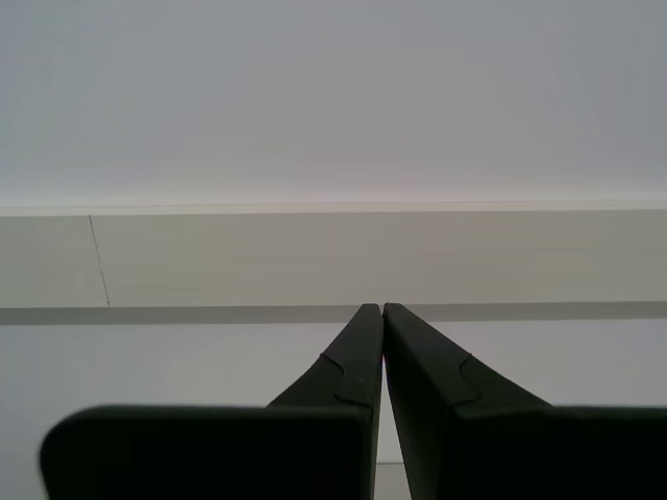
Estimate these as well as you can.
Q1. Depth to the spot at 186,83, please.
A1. About 15.9 inches

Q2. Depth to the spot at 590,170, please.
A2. About 17.1 inches

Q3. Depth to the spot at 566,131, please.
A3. About 16.6 inches

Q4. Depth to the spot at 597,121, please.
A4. About 16.5 inches

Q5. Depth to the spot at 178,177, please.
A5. About 17.2 inches

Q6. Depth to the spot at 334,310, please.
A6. About 18.9 inches

